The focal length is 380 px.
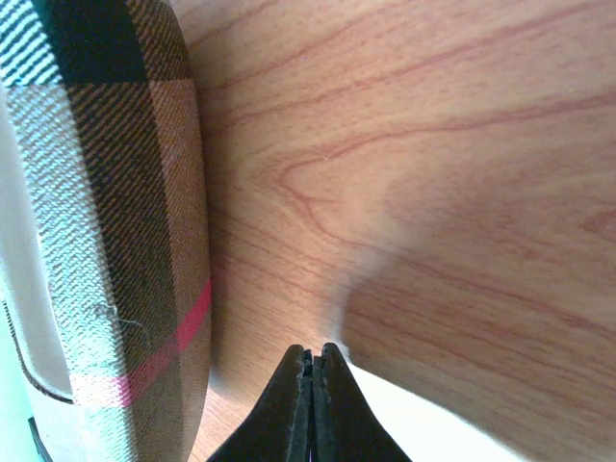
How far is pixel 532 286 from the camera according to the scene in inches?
2.54

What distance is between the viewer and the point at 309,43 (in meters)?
0.083

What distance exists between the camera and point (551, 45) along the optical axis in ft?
0.180

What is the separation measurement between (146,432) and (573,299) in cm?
9.9

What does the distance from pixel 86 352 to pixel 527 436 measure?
0.294 ft

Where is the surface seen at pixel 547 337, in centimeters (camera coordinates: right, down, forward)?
(4.2, 1.9, 6.5)

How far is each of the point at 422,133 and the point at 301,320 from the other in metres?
0.062

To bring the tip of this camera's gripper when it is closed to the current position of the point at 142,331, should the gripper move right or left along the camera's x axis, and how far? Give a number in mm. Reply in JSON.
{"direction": "left", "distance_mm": 38}

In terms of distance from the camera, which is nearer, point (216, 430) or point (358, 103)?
point (358, 103)

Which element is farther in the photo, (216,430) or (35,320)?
(216,430)

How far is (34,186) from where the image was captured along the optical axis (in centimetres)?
6.3

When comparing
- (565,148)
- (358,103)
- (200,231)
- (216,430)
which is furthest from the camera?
(216,430)

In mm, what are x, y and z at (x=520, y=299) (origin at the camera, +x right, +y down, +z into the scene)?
(38, 13, 67)

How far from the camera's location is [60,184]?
0.063 metres

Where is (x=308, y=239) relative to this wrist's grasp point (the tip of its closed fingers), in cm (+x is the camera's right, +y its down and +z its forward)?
(-0.1, -3.0, 0.2)

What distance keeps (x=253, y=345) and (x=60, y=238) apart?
0.076 m

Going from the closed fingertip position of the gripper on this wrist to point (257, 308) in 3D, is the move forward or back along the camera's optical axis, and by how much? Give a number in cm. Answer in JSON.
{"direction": "forward", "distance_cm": 2.6}

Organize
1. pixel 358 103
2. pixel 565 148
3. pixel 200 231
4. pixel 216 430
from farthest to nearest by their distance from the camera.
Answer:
pixel 216 430
pixel 200 231
pixel 358 103
pixel 565 148

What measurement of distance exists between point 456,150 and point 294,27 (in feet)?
0.153

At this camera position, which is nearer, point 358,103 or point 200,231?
point 358,103

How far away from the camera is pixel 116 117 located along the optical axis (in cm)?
6.7

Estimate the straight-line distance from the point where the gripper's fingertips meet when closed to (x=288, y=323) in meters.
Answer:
0.019

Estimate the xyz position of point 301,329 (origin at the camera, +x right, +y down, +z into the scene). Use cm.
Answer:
(-0.2, 2.9, 10.9)

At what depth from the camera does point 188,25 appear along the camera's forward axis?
10.9 centimetres

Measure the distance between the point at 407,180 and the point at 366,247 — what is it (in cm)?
1.9

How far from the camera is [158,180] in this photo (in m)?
0.079

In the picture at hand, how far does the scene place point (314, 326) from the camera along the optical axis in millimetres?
105
